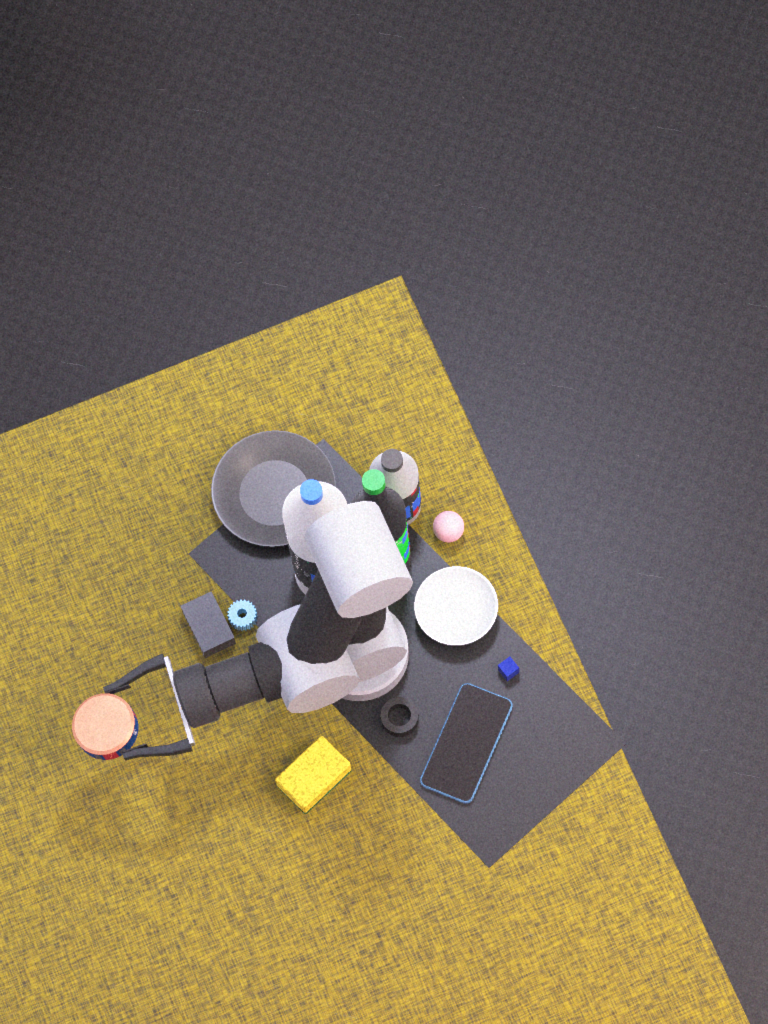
1. What's the z-distance of the surface at (x=620, y=462) from the camera? Answer in feet.
16.5 ft
2. what is distance of the surface at (x=422, y=409) to the camera
Answer in feet.
14.4 ft
3. Find the distance between the ball at (x=448, y=526) and the camera. Answer in feet.
14.0 ft
4. Measure how far the block at (x=508, y=668) and the surface at (x=620, y=462) are from each other. Answer in feet.
2.9 ft
5. Estimate how far from the lens the gear at (x=244, y=621) is. Answer in feet.
14.0 ft
